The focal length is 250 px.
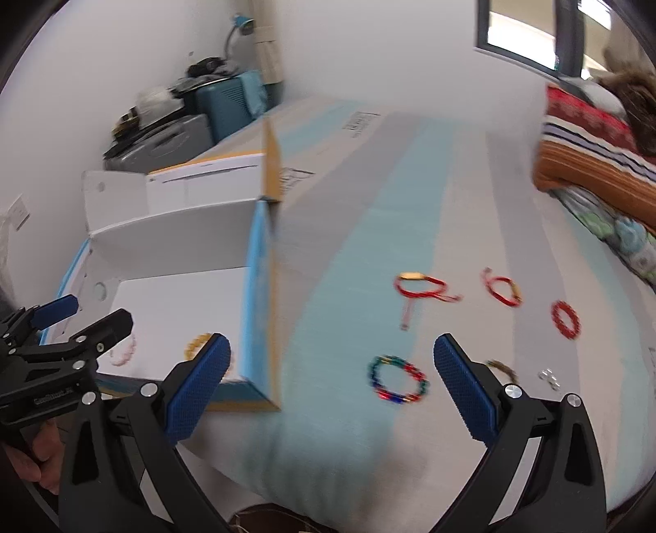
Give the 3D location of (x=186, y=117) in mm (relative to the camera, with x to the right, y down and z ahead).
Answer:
(-626, -630, 786)

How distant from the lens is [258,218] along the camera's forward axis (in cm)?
27.6

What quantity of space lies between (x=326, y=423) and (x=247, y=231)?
0.266 meters

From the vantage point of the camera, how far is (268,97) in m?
1.102

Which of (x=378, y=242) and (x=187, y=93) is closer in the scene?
(x=378, y=242)

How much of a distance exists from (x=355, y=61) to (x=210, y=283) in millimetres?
1166

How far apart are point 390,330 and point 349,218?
0.797ft

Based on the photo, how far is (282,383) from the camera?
26.1cm

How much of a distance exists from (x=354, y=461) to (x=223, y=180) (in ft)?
1.834

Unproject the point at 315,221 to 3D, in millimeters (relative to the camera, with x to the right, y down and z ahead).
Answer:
(-35, -83, 463)

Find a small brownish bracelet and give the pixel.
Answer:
[502, 369]

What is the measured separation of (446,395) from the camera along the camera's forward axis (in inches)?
9.51

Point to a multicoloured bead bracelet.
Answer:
(399, 378)

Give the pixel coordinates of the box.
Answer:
[258, 312]

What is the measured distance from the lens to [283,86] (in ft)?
3.629

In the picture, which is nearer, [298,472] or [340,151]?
[298,472]

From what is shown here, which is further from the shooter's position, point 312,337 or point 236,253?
point 236,253

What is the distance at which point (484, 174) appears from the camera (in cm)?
64.1

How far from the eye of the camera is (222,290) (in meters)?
0.349

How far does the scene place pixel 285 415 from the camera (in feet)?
0.774
